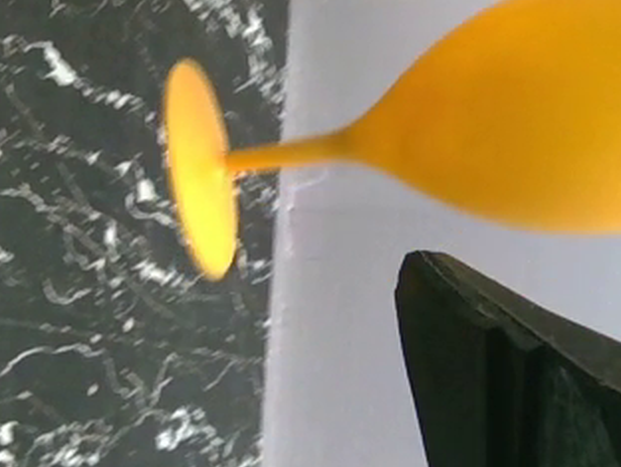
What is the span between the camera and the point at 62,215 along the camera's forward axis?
1.240 ft

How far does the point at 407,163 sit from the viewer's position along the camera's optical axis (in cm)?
24.9

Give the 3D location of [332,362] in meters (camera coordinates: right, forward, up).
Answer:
(0.017, 0.707, -0.113)

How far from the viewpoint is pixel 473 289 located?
0.406ft

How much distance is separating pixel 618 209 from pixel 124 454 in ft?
1.045

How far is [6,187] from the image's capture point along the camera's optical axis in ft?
1.100

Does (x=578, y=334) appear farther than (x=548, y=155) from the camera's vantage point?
No

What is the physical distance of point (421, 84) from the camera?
0.244m

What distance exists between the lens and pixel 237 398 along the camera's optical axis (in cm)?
61.8

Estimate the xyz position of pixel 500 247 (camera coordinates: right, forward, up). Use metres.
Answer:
(0.161, 0.696, -0.011)

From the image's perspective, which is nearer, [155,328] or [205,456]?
[155,328]

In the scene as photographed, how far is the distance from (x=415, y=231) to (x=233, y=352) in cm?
20.7

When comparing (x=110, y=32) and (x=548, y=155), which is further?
(x=110, y=32)

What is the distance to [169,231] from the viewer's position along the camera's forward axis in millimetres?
498

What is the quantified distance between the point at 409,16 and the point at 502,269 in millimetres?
250

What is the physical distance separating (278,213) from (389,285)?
0.382ft

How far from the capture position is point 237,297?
615 mm
